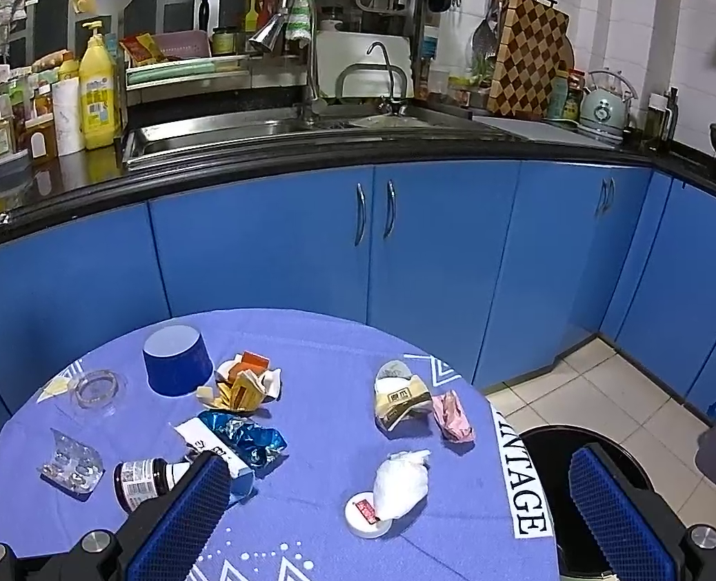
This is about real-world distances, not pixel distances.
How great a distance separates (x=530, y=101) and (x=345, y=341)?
1.23 meters

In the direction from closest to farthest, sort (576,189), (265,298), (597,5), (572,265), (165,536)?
(165,536)
(265,298)
(576,189)
(572,265)
(597,5)

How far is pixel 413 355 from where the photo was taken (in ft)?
1.67

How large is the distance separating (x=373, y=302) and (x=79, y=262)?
1.832 feet

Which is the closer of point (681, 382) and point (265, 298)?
point (265, 298)

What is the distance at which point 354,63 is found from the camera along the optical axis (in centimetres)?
104.0

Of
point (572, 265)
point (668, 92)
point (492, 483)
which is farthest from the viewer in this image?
point (668, 92)

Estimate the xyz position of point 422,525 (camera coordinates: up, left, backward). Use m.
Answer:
(-0.196, -0.051, -0.314)

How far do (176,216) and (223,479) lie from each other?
22.08 inches

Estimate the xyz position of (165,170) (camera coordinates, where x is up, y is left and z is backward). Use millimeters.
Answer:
(182, 286, -569)

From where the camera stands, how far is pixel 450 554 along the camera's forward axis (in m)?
0.29

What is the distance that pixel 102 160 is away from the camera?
0.65 meters

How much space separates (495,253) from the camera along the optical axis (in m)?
0.96

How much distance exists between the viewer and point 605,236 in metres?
1.18

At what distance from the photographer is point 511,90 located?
1221 millimetres

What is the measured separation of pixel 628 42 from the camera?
1.29 meters

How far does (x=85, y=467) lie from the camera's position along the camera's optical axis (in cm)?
33.1

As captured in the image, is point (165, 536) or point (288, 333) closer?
point (165, 536)

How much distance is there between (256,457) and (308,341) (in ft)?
0.65

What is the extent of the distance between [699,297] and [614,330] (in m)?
0.42

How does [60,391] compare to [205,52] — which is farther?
[205,52]

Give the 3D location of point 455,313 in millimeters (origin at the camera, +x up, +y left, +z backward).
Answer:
(-55, -234, -1001)

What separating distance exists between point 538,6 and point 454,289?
99.0 cm
